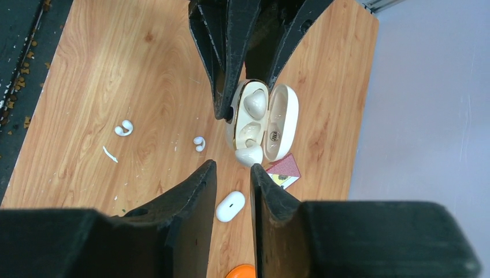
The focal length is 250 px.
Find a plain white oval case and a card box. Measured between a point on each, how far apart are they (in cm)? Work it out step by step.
Plain white oval case: at (230, 207), depth ≈ 48.1 cm
Card box: at (283, 169), depth ≈ 54.7 cm
Offset across the image ≈ 13.0 cm
Depth offset = 54.7 - 48.1 = 6.6 cm
Total distance = √(offset across the image² + depth offset²) = √(13.0² + 6.6²) = 14.6 cm
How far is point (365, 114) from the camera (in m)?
0.71
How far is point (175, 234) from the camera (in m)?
0.07
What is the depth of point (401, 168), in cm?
58.7
